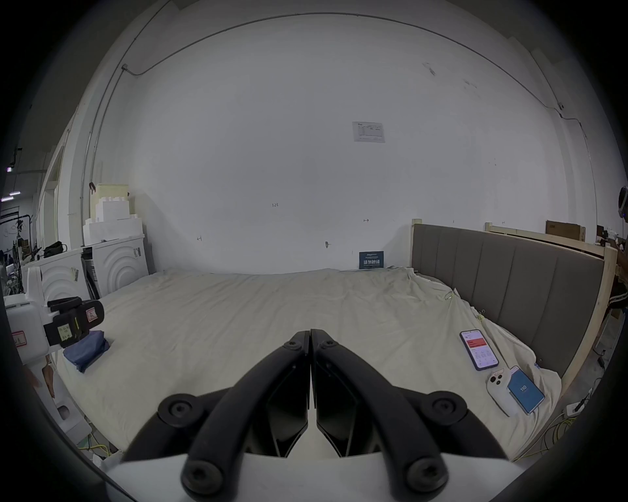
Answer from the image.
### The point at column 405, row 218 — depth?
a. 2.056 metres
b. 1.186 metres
b.

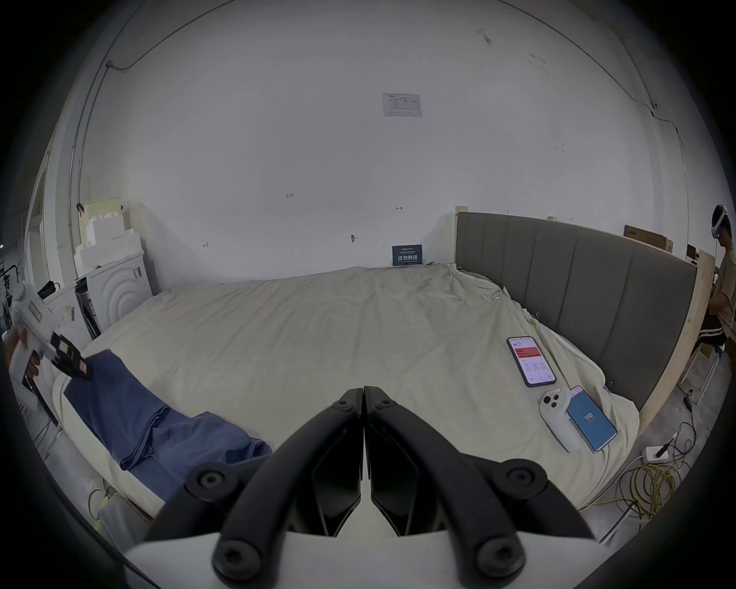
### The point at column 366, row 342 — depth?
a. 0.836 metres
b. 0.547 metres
b.

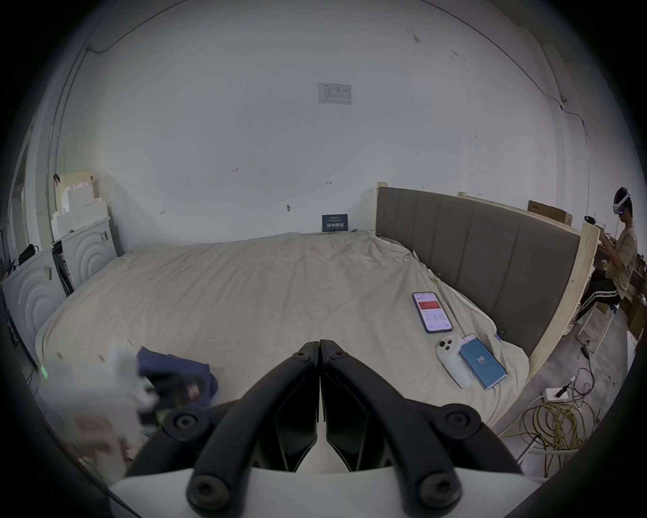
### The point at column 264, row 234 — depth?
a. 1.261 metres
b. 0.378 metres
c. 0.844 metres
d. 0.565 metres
a.

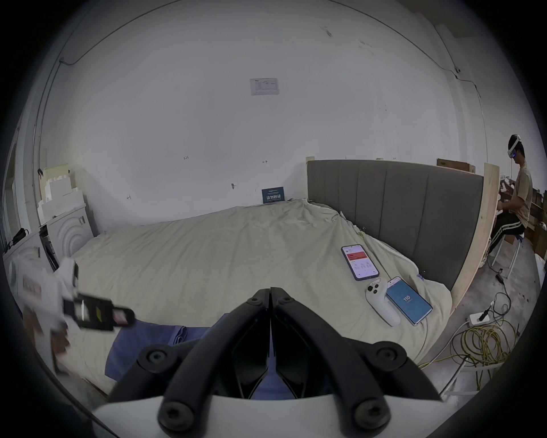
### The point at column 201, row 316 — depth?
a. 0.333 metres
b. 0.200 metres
a.

